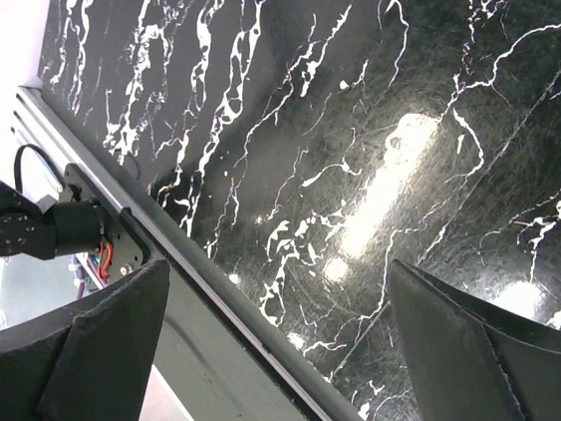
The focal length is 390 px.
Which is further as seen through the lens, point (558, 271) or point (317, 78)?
point (317, 78)

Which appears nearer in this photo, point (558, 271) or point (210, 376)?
point (558, 271)

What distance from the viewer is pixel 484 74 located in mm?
223

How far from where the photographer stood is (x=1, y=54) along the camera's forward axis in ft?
1.916

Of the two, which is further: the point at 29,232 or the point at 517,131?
the point at 29,232

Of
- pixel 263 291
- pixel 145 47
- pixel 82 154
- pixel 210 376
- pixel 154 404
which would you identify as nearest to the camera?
pixel 263 291

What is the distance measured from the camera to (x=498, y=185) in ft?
0.729

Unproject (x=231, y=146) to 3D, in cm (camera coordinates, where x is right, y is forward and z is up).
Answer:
(-4.3, 34.7, 5.7)

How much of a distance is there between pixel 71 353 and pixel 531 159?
0.758 ft

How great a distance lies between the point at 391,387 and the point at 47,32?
2.008 feet

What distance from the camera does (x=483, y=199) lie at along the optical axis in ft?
0.745

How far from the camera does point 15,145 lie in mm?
646

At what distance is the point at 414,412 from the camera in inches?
10.29

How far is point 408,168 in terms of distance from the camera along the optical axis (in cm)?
25.3

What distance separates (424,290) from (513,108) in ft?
0.516

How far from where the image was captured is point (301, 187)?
0.305 meters

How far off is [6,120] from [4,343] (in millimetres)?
718

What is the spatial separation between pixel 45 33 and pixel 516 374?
2.189 ft

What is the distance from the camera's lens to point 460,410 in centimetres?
9.0

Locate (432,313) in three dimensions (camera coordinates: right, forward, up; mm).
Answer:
(42, 106, -28)

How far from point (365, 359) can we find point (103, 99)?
0.412 meters

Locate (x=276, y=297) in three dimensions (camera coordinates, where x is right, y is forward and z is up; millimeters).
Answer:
(-3, 328, -74)

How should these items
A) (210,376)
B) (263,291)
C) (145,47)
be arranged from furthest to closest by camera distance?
1. (145,47)
2. (210,376)
3. (263,291)
